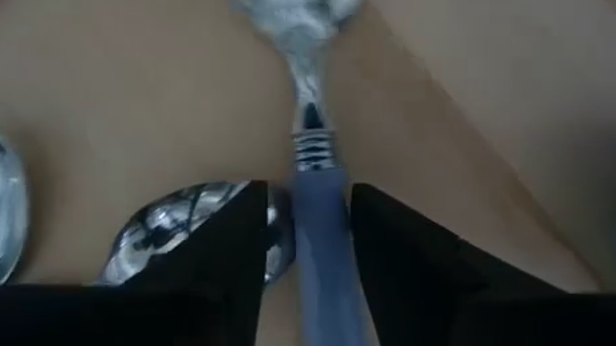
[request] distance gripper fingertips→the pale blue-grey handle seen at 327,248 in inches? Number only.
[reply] 0.5
